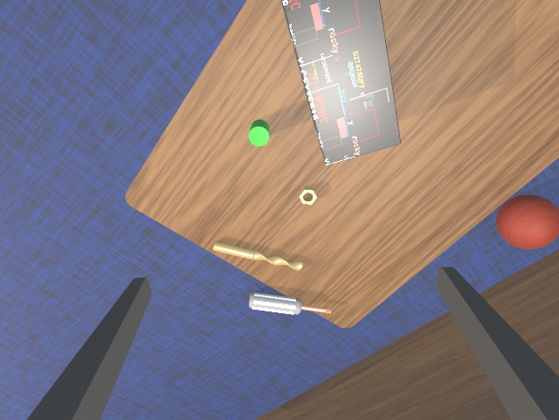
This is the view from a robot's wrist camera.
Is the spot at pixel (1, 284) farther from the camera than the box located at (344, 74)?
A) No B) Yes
B)
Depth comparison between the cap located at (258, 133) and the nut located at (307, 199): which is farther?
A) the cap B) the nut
B)
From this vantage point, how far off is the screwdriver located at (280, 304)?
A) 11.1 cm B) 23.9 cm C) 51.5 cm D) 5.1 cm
C)
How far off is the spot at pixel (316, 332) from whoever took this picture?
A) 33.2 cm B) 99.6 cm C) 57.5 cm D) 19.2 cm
C)
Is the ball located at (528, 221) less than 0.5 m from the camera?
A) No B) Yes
B)
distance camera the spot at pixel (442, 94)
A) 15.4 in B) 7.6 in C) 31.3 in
A)
